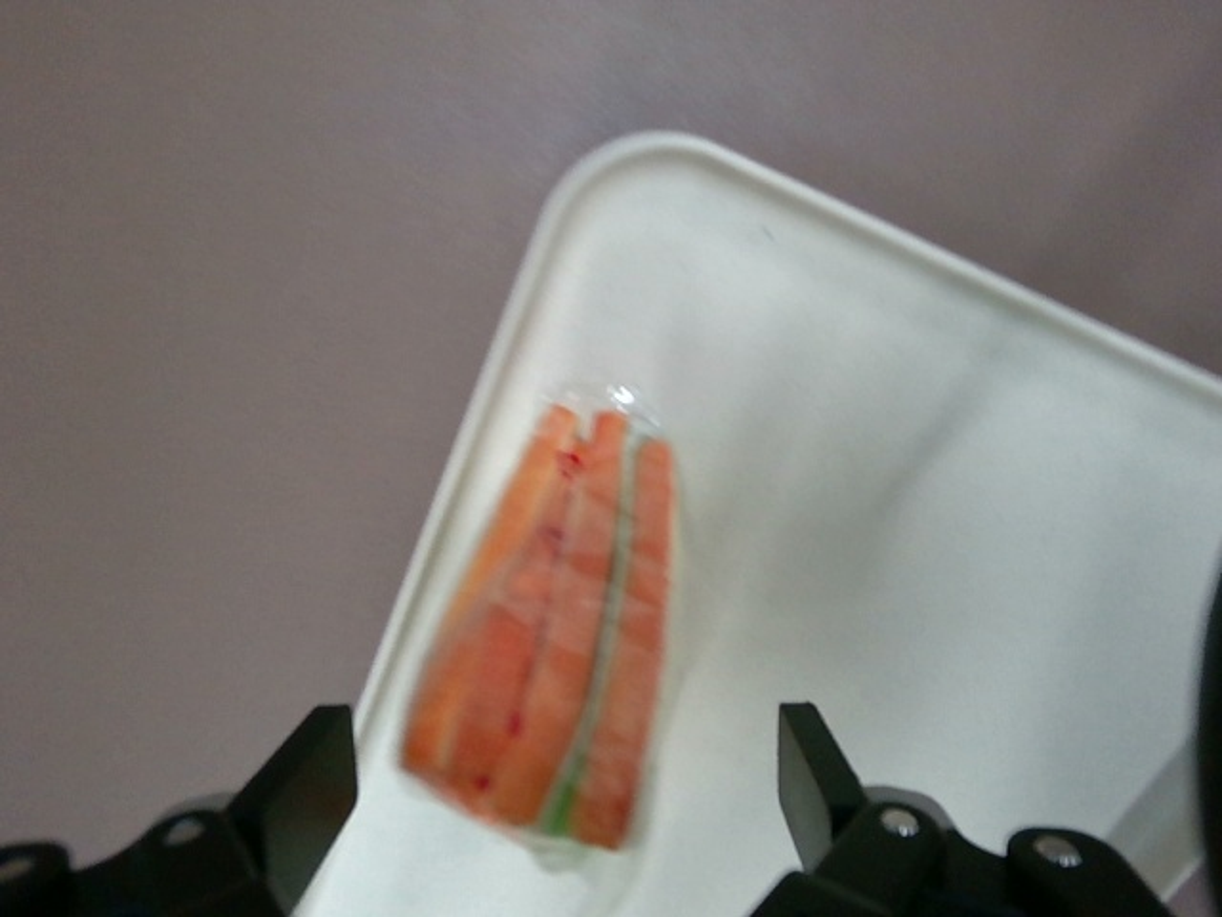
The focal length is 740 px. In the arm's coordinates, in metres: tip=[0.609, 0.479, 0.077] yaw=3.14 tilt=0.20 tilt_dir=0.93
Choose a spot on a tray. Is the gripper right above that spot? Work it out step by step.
Tray: at (915, 495)
Going straight down, the gripper lands at: (607, 598)
Offset right in the image: about 0.087 m
Offset up in the image: about 0.023 m
Image right, in the arm's axes = (cos(yaw), sin(yaw)) = (cos(3.14), sin(3.14)) = (-1.000, 0.002)
Image up, in the arm's axes = (-sin(yaw), cos(yaw)) = (-0.002, -1.000)
Move = offset right * image right + offset up * image up = 0.087 * (-1.000, 0.002) + 0.023 * (-0.002, -1.000) = (-0.087, -0.023) m
New position = tip + move = (0.609, 0.479) + (-0.087, -0.023) = (0.522, 0.456) m
Length of the move = sqrt((-0.087)^2 + (-0.023)^2) = 0.090 m
Lined up (within 0.02 m)? 0.090 >= 0.02, so no
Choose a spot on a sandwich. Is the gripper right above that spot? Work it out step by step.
Sandwich: at (560, 642)
Going straight down, the gripper lands at: (607, 598)
Offset right in the image: about -0.012 m
Offset up in the image: about -0.008 m
Image right, in the arm's axes = (cos(yaw), sin(yaw)) = (cos(3.14), sin(3.14)) = (-1.000, 0.002)
Image up, in the arm's axes = (-sin(yaw), cos(yaw)) = (-0.002, -1.000)
Move = offset right * image right + offset up * image up = -0.012 * (-1.000, 0.002) + (-0.008) * (-0.002, -1.000) = (0.012, 0.008) m
New position = tip + move = (0.609, 0.479) + (0.012, 0.008) = (0.621, 0.487) m
Length of the move = sqrt(0.012^2 + 0.008^2) = 0.014 m
Lined up (within 0.02 m)? 0.014 < 0.02, so yes
